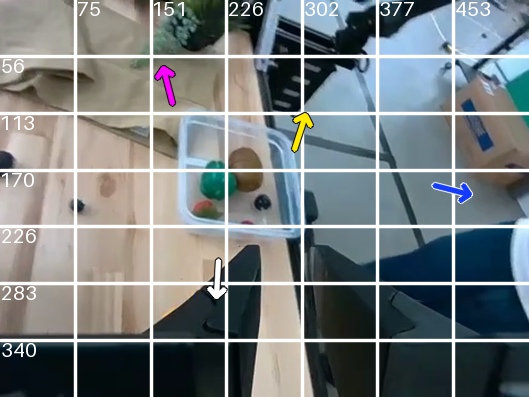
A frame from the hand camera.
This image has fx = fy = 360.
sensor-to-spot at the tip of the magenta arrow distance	0.6 meters
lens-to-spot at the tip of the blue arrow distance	2.7 meters
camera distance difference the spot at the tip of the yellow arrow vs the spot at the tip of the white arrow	2.1 meters
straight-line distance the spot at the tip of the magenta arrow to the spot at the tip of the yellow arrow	1.7 meters
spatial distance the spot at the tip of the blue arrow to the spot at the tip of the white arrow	3.0 meters
